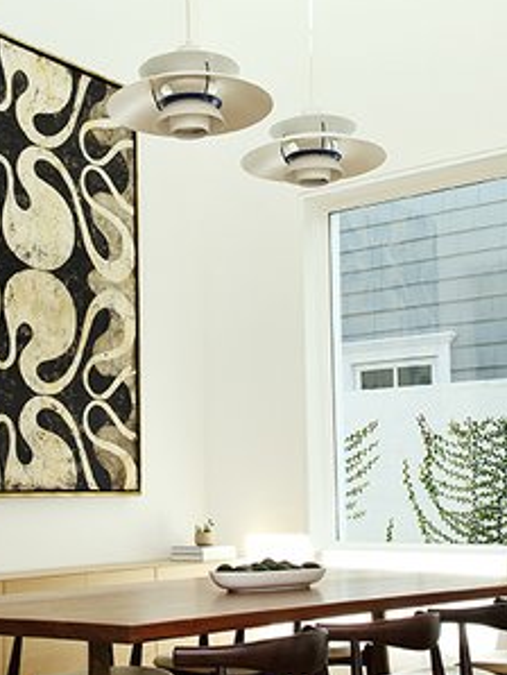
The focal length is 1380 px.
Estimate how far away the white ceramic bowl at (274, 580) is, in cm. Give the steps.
Edges: (211, 582), (323, 578)
Actual span ≈ 32.9 cm
Span in pixels = √((323 − 211)² + (582 − 578)²) = 112 px
Distance from the camera = focal length × actual span ÷ span in pixels = 1380 × 32.9 ÷ 112 = 405.4 cm
